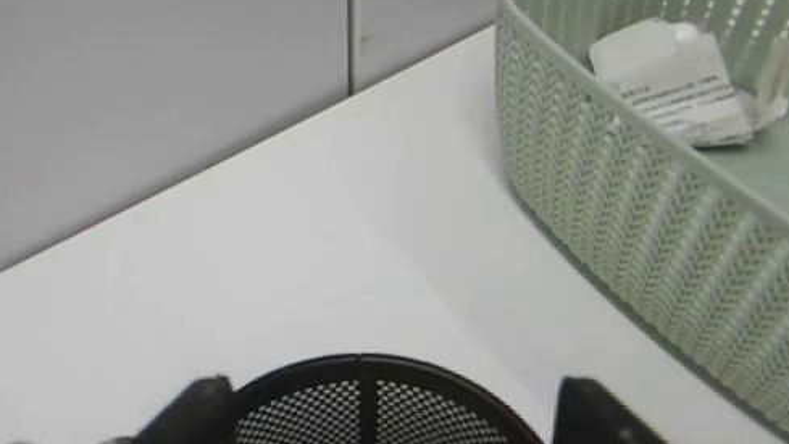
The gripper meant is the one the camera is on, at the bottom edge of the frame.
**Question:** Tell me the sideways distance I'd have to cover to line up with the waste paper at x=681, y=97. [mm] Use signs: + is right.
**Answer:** 121

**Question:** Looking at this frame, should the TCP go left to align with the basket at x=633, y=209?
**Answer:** No

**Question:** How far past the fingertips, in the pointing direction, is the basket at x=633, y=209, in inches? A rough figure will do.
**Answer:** 5

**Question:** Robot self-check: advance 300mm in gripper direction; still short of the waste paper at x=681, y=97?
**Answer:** No

